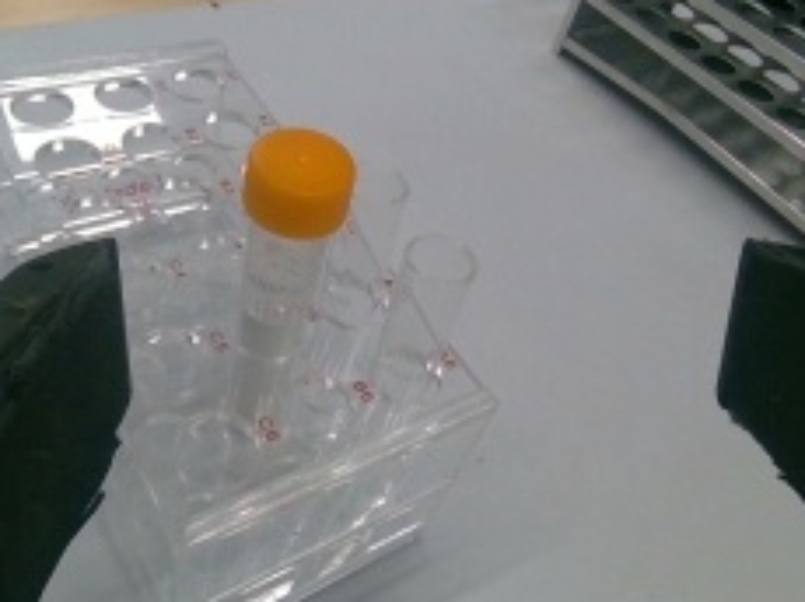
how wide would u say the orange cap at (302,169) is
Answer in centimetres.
About 2.0 centimetres, judging by the image.

